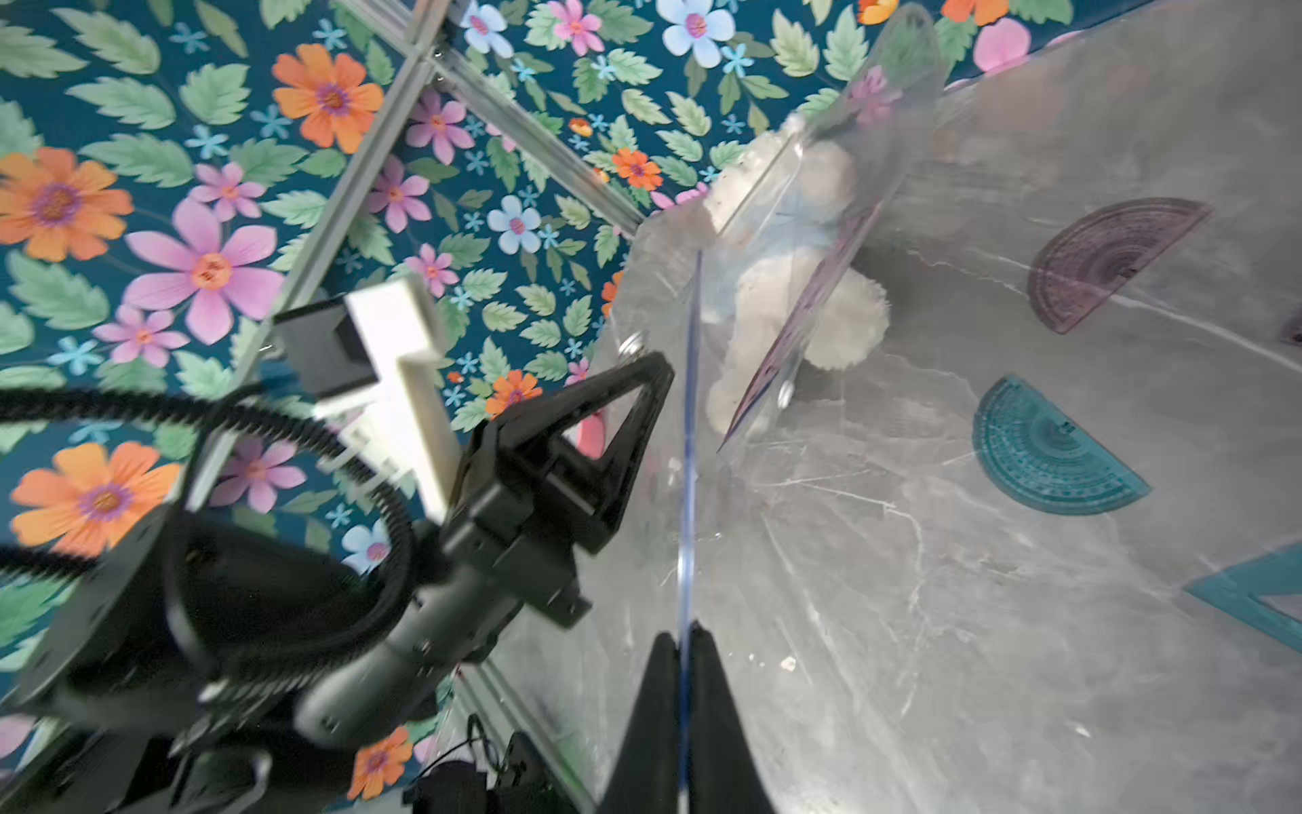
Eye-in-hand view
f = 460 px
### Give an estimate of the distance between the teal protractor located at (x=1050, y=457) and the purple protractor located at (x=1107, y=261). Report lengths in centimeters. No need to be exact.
About 13 centimetres

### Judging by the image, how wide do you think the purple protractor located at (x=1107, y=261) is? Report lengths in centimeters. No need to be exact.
About 5 centimetres

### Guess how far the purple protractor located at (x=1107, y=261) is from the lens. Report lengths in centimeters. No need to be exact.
About 30 centimetres

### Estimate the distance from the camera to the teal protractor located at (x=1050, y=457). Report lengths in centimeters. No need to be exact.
About 29 centimetres

